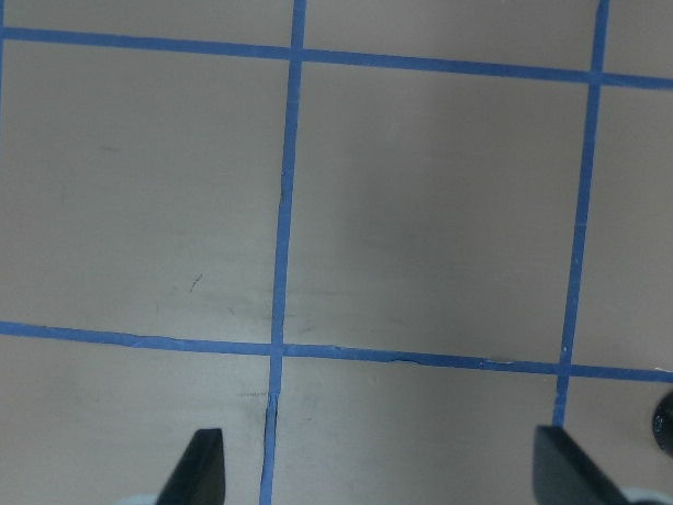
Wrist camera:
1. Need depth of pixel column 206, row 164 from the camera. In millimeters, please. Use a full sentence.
Relative to the camera, pixel column 206, row 164 sits at a depth of 411 millimeters.
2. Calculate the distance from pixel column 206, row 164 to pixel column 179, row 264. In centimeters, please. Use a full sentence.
The distance of pixel column 206, row 164 from pixel column 179, row 264 is about 8.5 centimeters.
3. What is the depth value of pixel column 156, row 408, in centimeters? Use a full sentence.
The estimated depth of pixel column 156, row 408 from the camera is 42.6 centimeters.
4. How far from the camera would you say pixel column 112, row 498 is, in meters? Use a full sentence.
Looking through the camera, pixel column 112, row 498 is about 0.432 meters away.
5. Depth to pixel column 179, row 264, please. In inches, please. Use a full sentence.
Measured from the camera, pixel column 179, row 264 is 16.4 inches away.
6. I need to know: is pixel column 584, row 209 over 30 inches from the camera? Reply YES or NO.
NO
